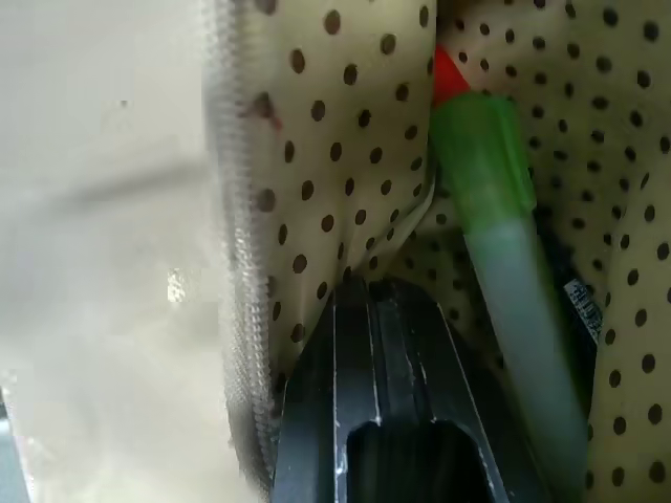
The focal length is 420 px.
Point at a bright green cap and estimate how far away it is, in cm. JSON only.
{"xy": [476, 140], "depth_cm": 8.7}
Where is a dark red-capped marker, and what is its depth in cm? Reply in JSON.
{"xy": [451, 83], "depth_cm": 9.4}
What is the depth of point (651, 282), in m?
0.071
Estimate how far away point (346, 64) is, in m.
0.067
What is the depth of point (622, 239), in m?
0.079
